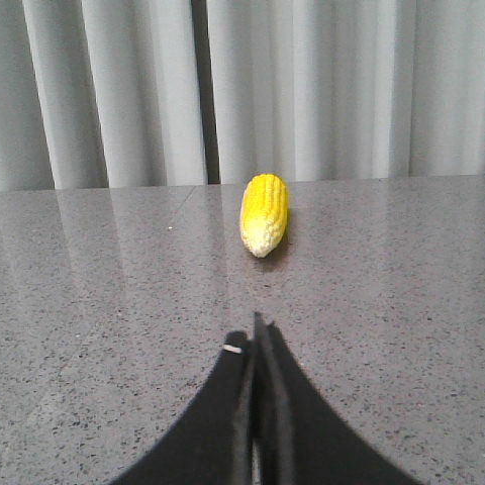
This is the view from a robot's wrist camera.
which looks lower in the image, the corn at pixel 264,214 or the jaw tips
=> the jaw tips
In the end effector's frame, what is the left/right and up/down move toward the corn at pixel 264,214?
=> right 1.1 cm / down 7.6 cm
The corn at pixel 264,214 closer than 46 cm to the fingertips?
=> yes
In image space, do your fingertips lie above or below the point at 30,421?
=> above
